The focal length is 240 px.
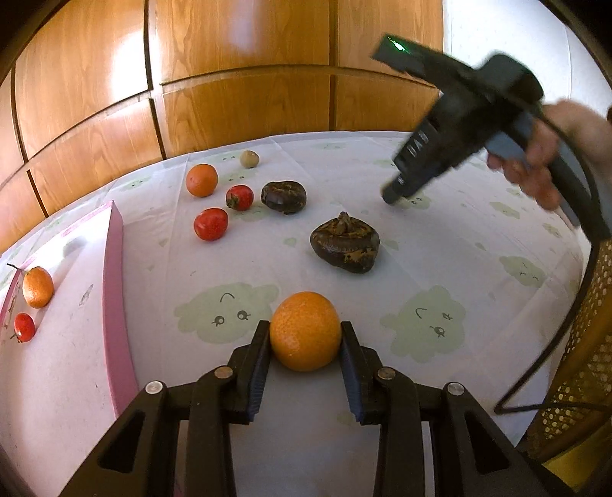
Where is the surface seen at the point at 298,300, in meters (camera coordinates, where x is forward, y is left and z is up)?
(0.108, 0.002, -0.016)

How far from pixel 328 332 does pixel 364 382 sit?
3.1 cm

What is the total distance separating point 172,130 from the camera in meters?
0.360

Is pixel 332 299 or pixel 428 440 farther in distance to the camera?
pixel 332 299

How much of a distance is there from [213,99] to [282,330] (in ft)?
1.537

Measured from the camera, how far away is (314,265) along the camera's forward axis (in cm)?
16.5

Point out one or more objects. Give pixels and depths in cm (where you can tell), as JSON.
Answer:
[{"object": "small red fruit", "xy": [24, 327]}, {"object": "worktop", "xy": [440, 268], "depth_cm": 16.2}, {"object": "black cable", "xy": [566, 325]}, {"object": "large orange", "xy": [305, 331], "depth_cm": 9.6}, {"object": "stem", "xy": [23, 270]}, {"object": "pink-rimmed tray", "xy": [114, 291], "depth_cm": 11.9}]

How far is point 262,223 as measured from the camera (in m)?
0.203

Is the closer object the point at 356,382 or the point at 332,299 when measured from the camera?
the point at 356,382

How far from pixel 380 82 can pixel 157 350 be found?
656mm

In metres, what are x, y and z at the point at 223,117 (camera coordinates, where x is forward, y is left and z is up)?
(0.386, 0.163, 0.301)

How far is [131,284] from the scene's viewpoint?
14.8 cm

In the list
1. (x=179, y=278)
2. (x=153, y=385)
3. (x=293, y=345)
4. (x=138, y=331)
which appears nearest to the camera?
(x=153, y=385)

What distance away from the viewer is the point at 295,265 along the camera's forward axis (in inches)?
6.49

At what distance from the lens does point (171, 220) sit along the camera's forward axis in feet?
0.695

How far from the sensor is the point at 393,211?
220mm

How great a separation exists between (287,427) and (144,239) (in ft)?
0.672

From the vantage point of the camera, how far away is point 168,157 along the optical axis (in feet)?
1.295
